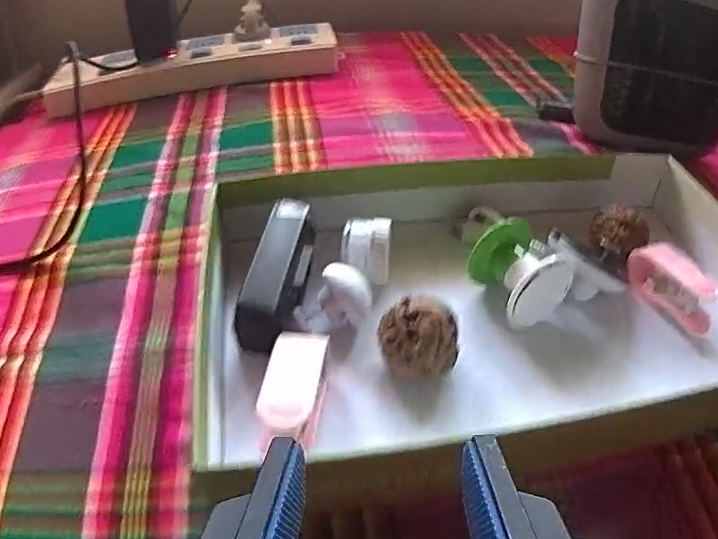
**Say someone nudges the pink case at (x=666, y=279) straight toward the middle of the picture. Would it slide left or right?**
left

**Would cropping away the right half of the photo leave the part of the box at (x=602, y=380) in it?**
no

